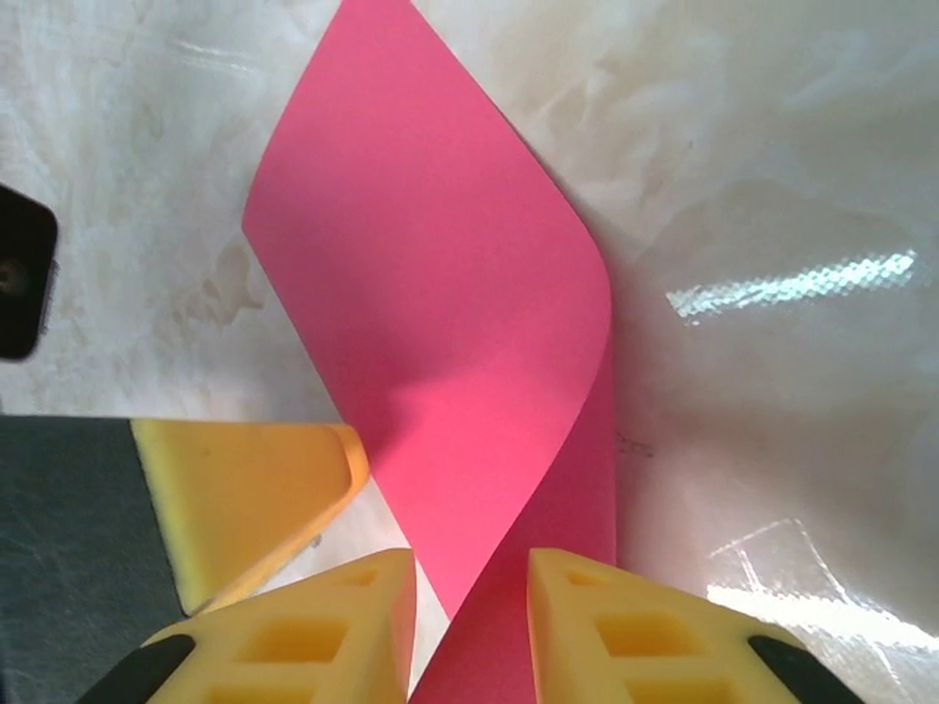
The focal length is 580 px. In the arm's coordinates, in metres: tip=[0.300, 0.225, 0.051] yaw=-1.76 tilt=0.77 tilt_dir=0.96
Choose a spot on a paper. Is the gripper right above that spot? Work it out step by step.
Paper: pixel (437, 277)
Spot straight below the gripper: (568, 518)
Offset right in the image ≈ -0.044 m
Offset up in the image ≈ 0.047 m
Image right, in the arm's axes = (cos(yaw), sin(yaw)) = (cos(-1.76), sin(-1.76)) = (-0.188, -0.982)
Image up, in the arm's axes = (-sin(yaw), cos(yaw)) = (0.982, -0.188)
Move = offset right * image right + offset up * image up = -0.044 * (-0.188, -0.982) + 0.047 * (0.982, -0.188) = (0.054, 0.034) m
Target = tip + move = (0.300, 0.225) + (0.054, 0.034) = (0.354, 0.259) m
Length of the move = sqrt(0.054^2 + 0.034^2) = 0.064 m
Lined up (within 0.02 m)? 0.064 >= 0.02, so no
